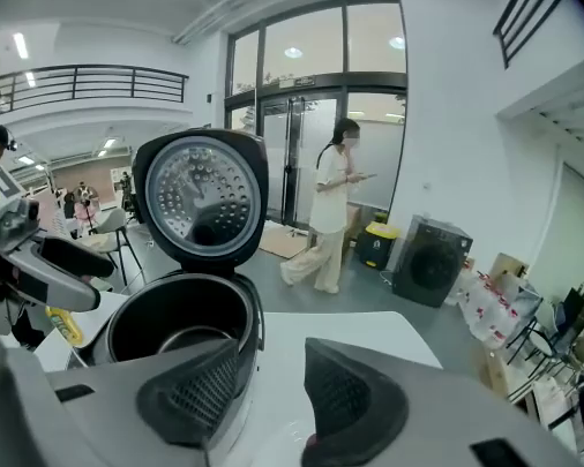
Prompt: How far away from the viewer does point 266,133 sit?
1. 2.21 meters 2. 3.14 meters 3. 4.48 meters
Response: 2

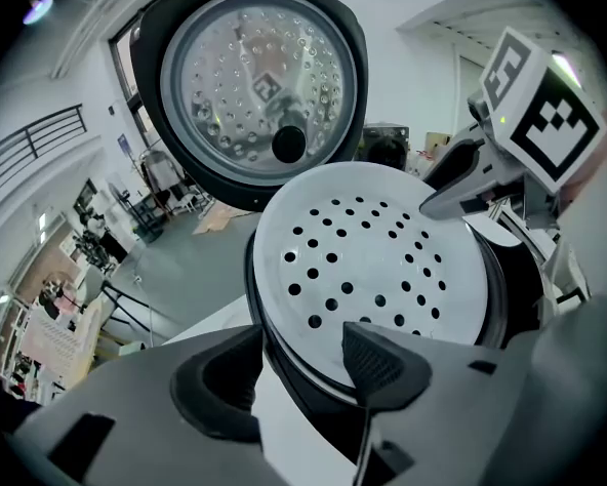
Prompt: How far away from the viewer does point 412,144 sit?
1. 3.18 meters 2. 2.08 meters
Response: 2

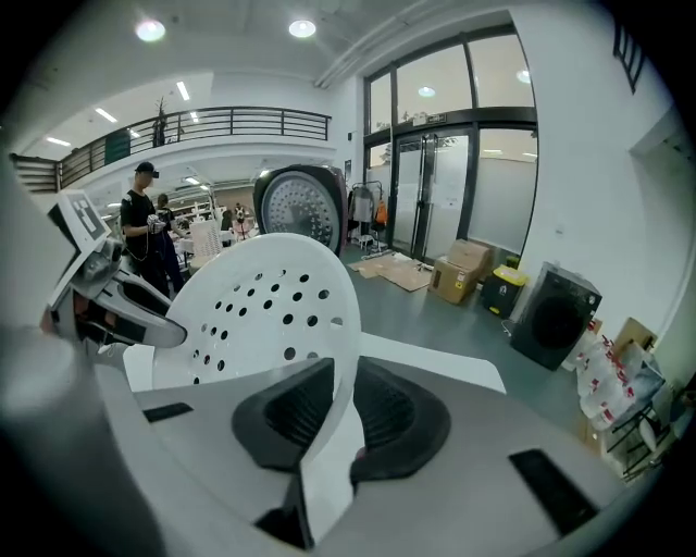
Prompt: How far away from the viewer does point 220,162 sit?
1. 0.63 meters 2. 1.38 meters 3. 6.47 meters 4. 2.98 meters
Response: 4

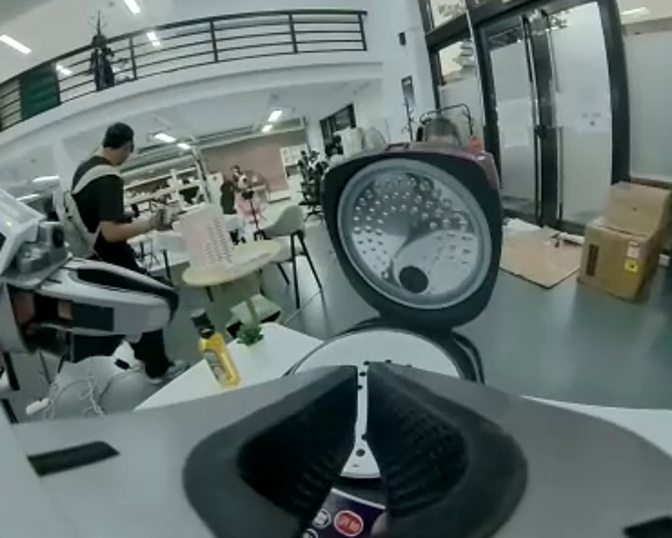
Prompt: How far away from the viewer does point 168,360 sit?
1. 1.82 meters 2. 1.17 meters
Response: 1

